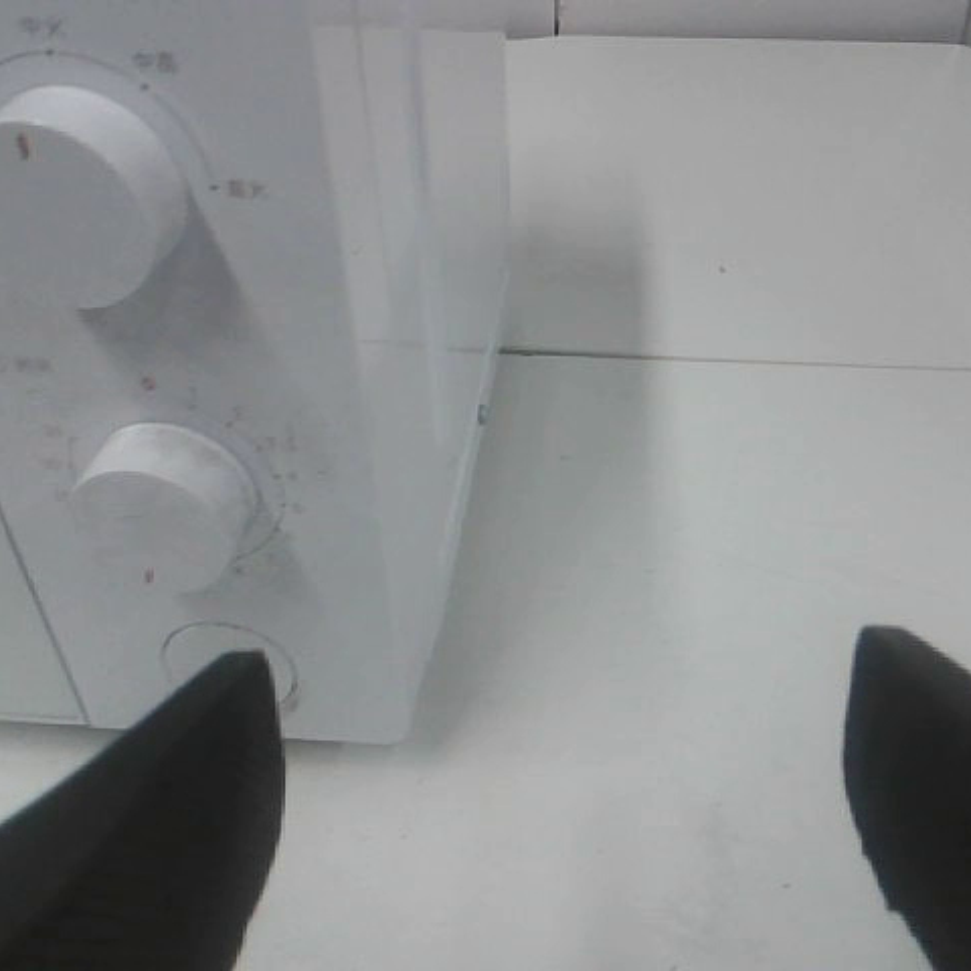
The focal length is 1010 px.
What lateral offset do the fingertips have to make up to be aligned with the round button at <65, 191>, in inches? Left: 3.1 inches
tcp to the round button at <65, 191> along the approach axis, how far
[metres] 0.077 metres
